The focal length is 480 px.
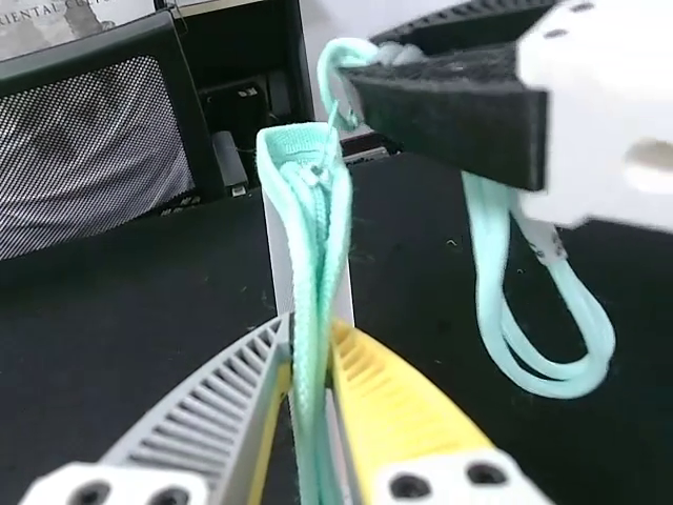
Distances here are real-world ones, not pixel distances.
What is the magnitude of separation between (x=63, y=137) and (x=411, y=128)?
615 millimetres

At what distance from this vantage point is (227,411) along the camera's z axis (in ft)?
0.305

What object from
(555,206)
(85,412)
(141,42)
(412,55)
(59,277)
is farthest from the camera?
(141,42)

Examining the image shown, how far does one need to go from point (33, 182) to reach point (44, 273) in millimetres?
264

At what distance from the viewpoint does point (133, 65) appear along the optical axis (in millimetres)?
594

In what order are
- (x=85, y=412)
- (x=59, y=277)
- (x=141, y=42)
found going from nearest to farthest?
1. (x=85, y=412)
2. (x=59, y=277)
3. (x=141, y=42)

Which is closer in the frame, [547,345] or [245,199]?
[547,345]

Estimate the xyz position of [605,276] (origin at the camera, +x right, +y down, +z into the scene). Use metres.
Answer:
(0.217, 0.023, 0.374)

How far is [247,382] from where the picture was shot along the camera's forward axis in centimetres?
10.3

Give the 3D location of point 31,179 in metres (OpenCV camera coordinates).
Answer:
(-0.391, -0.088, 0.638)

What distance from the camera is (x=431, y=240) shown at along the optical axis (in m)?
0.421

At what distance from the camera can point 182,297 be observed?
401mm

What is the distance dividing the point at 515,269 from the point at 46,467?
361mm

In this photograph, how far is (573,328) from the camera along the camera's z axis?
0.341m

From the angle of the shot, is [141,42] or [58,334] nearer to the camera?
[58,334]

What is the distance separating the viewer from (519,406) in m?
0.303

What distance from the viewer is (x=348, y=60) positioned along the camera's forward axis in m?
0.169

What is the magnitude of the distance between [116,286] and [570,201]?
395mm

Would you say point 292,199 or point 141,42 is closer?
point 292,199

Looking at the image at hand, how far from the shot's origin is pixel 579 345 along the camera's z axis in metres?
0.331

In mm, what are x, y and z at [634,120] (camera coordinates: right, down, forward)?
(57, -23, 89)

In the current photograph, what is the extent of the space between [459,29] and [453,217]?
30.2 centimetres

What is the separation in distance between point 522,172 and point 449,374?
24.2 cm
